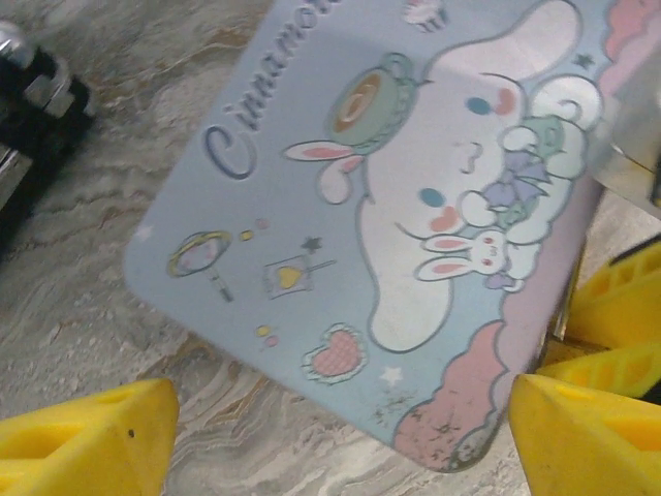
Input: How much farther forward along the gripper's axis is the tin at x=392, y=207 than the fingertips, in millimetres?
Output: 53 millimetres
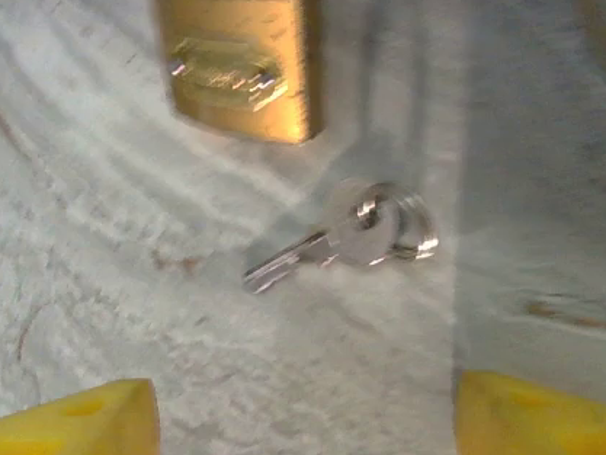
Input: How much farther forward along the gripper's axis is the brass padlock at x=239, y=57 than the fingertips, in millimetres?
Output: 24 millimetres
